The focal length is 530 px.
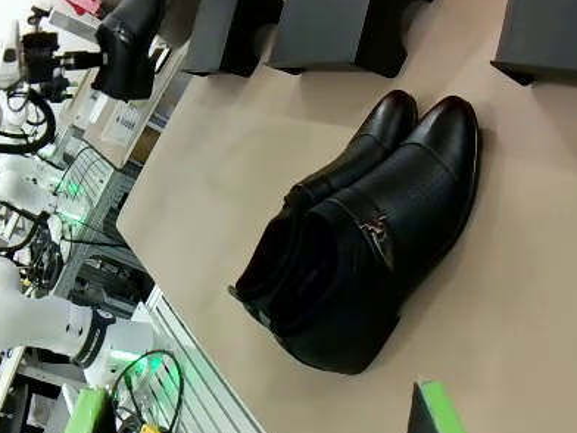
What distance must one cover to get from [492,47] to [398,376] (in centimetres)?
33.2

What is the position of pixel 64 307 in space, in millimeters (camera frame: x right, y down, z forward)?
(-437, 174, 969)

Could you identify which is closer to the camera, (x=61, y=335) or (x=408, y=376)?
(x=408, y=376)

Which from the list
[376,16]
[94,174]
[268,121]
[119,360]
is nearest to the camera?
[376,16]

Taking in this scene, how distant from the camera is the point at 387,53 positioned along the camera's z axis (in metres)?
0.593

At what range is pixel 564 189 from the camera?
0.376 m

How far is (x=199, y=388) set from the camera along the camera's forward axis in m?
0.877

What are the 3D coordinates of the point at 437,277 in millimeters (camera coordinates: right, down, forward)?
(127, 50, 438)

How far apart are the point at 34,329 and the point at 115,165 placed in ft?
3.566

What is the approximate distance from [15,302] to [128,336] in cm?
24.7

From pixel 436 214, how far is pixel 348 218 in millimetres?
74

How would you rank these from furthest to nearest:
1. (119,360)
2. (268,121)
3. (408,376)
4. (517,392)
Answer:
1. (119,360)
2. (268,121)
3. (408,376)
4. (517,392)

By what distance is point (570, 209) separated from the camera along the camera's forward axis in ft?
1.199

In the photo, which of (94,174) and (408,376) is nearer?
(408,376)

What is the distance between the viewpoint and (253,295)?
47.6 centimetres

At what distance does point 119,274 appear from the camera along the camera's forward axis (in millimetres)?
2524

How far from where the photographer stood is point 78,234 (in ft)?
6.165

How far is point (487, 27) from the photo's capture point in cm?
51.6

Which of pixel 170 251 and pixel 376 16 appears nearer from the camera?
pixel 376 16

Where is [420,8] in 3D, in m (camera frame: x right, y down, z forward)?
(0.167, -0.261, 0.624)

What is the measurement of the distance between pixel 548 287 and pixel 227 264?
0.447m

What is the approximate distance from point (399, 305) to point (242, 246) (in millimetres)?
307

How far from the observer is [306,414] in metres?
0.479
